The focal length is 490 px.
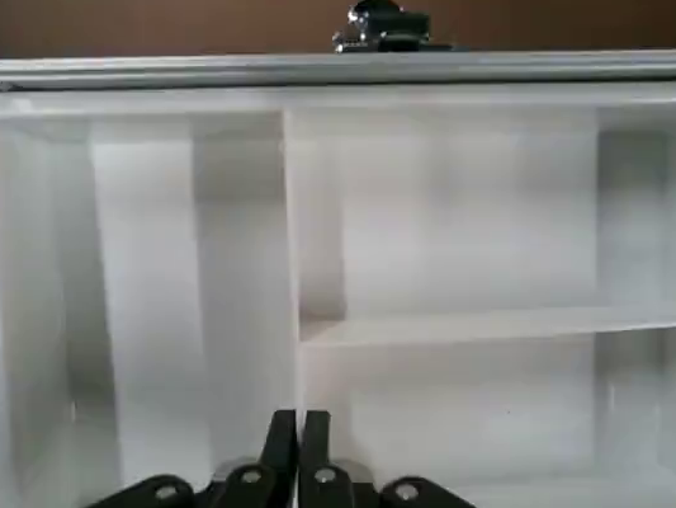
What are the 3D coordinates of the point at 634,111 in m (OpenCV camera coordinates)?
(0.089, -0.043, 0.150)

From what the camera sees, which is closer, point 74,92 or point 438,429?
point 74,92

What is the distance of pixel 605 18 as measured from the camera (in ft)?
0.855

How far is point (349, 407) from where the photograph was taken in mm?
178

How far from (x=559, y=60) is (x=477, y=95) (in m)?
0.024

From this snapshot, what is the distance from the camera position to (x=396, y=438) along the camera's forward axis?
18.0cm

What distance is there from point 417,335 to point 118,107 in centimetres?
11.5

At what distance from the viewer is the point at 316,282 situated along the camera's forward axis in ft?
0.575

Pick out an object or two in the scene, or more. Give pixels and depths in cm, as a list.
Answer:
- white partition (454,219): 17.7 cm

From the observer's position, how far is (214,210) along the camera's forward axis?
0.169 metres

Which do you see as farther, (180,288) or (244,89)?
(180,288)

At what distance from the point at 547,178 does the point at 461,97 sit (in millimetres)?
60

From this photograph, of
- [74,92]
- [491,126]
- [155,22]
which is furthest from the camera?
[155,22]

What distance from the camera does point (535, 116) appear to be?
152 mm

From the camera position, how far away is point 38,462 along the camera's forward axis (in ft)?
0.455

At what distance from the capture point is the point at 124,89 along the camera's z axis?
0.125 meters

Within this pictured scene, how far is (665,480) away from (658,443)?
13 millimetres

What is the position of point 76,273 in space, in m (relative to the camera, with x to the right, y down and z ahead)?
(-0.087, 0.007, 0.162)
